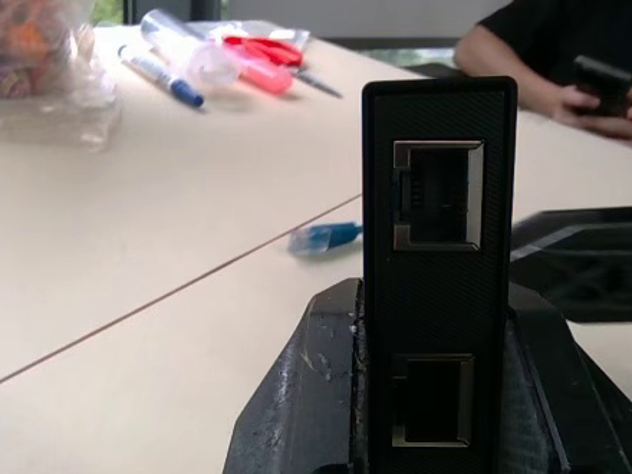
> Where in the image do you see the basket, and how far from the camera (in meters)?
Can't see any basket
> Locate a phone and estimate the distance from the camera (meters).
(601,85), 0.72 m
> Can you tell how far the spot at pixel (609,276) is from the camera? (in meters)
0.14 m
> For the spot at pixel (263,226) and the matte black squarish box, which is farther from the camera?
The spot at pixel (263,226)
